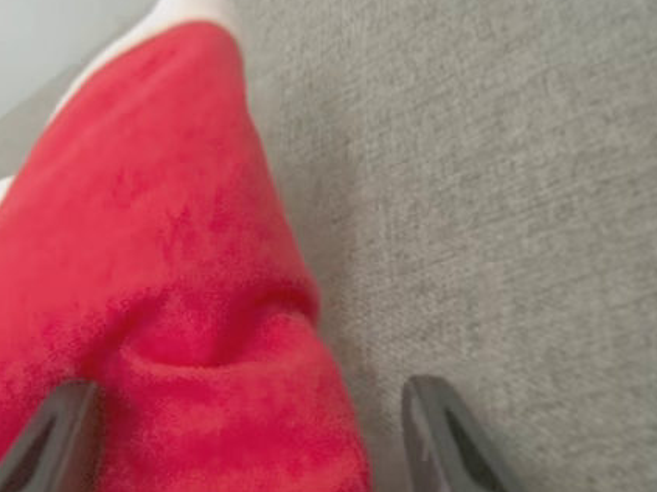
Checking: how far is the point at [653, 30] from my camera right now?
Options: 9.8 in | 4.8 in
4.8 in
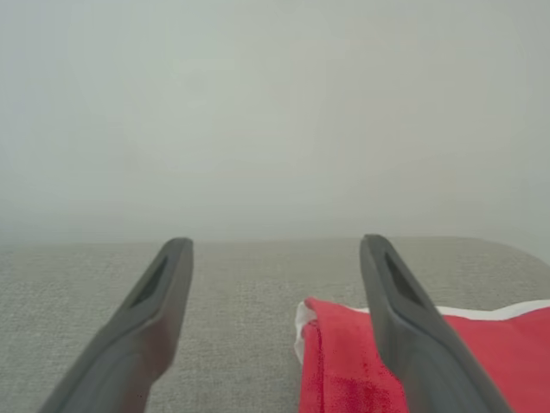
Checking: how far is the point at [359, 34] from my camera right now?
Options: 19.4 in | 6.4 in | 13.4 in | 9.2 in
13.4 in
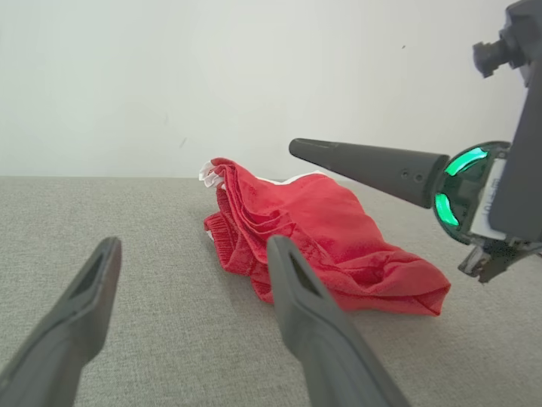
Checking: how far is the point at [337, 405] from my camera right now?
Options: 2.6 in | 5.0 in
2.6 in
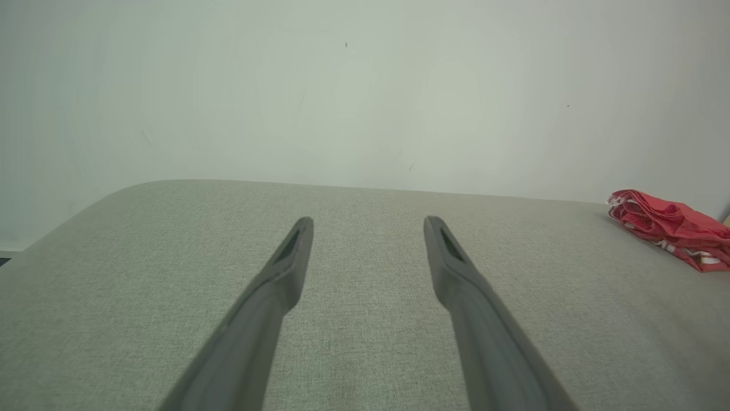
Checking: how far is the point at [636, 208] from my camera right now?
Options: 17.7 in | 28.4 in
17.7 in
